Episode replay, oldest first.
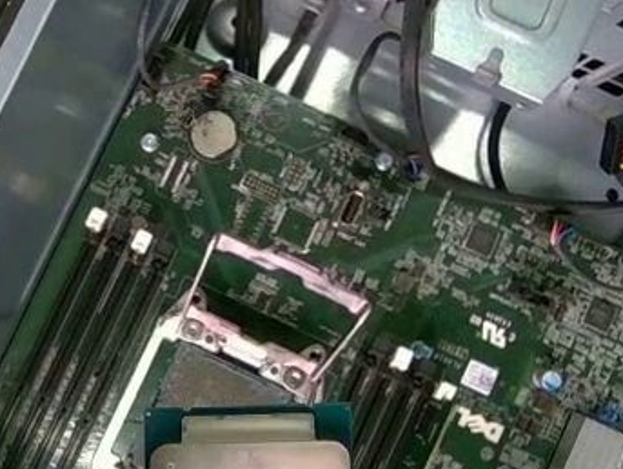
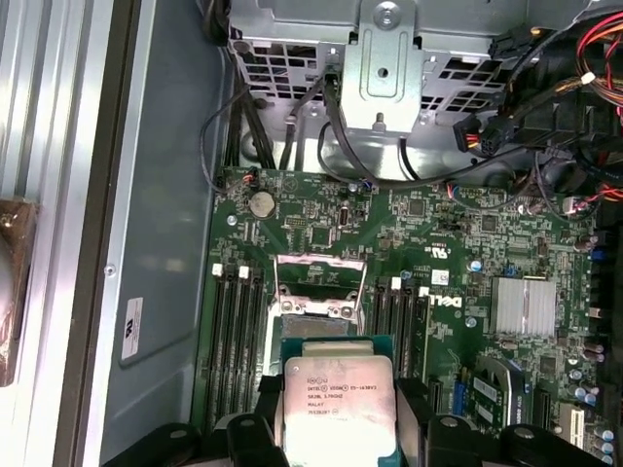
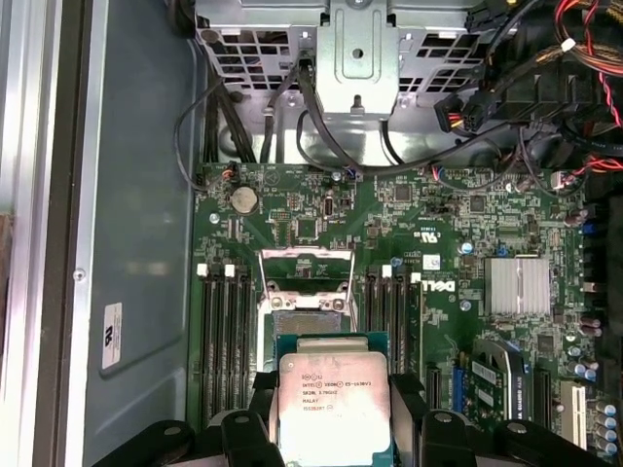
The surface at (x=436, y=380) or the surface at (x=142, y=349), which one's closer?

the surface at (x=142, y=349)

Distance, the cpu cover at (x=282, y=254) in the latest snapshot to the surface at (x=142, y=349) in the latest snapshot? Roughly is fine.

11 centimetres

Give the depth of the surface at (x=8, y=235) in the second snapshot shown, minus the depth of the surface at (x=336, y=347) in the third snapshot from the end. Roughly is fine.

6 centimetres

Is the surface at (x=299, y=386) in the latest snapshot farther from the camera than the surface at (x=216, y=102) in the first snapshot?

no

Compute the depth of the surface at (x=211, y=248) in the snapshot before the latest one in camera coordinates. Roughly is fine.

31 centimetres

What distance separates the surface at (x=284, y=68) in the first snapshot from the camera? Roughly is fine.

33 centimetres

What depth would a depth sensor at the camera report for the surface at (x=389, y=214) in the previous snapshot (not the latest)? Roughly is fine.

31 centimetres

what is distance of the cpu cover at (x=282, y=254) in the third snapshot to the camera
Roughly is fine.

28 centimetres

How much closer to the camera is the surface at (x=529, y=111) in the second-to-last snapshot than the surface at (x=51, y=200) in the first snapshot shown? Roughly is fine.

4 centimetres

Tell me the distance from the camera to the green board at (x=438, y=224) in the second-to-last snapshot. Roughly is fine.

31 centimetres

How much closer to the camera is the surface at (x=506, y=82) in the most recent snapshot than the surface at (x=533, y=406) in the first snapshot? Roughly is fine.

10 centimetres

